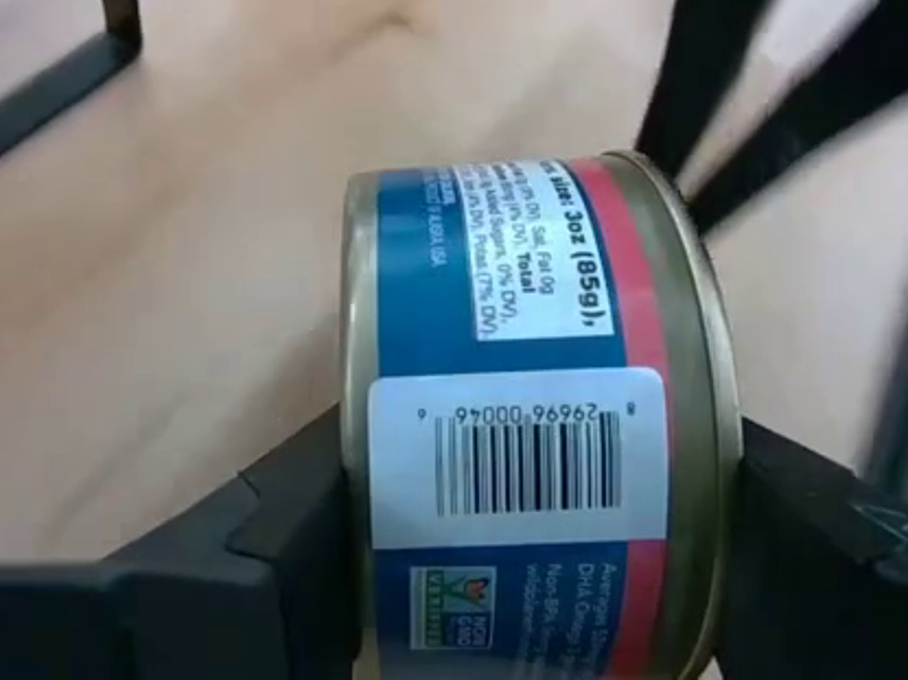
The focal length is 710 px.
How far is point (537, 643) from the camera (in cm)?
8.1
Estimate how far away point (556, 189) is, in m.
0.093
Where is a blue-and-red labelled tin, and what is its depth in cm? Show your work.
Pixel: (543, 405)
Edges: (344, 418), (738, 414)
Apparent size = √((738 - 344)² + (418 - 414)²) = 394 px
Physical size ≈ 4.4 cm
Distance = focal length × physical size / apparent size = 710 × 4.4 / 394 = 7.9 cm
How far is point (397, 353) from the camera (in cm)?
8.1
